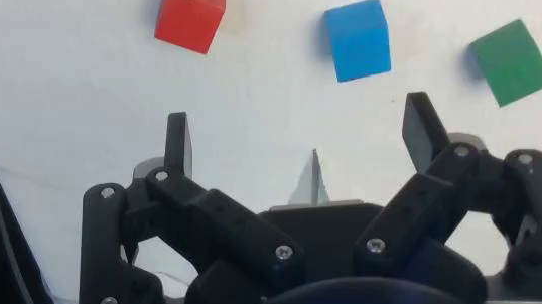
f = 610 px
Tell me how wide the blue cube is.
Roughly 0.048 meters.
